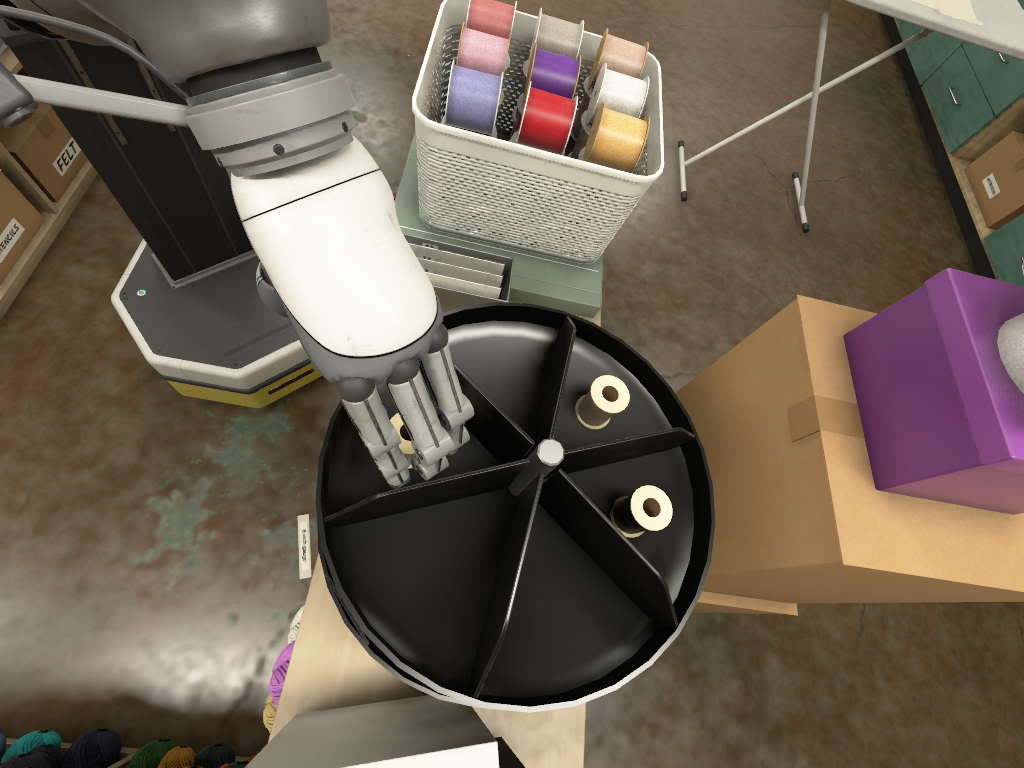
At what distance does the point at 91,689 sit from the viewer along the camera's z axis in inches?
45.22

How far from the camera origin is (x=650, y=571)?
0.30 m

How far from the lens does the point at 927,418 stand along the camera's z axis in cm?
54.3

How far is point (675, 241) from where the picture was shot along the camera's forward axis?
2140 mm

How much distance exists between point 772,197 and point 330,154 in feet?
8.85

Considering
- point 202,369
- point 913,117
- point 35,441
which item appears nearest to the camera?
point 202,369

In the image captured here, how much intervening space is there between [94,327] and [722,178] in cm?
258.6

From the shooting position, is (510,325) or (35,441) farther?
(35,441)

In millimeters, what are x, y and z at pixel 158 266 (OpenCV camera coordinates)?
(-960, -319, 1334)

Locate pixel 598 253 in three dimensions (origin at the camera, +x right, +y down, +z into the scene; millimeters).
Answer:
(158, -238, 896)

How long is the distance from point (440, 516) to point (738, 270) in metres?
2.15

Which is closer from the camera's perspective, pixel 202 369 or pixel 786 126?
pixel 202 369

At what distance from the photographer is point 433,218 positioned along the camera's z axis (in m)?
0.85

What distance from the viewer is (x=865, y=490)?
58.6cm

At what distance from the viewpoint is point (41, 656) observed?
1.15 meters

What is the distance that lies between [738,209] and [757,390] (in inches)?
74.82

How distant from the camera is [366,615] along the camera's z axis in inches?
12.48

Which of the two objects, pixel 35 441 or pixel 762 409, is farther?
pixel 35 441

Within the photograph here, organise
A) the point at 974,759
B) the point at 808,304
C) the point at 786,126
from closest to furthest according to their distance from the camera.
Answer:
the point at 808,304, the point at 974,759, the point at 786,126

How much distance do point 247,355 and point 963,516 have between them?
1440mm

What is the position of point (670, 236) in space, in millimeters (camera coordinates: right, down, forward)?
(692, -644, 2146)

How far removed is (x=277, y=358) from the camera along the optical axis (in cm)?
130.6

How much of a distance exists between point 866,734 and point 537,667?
1.76m
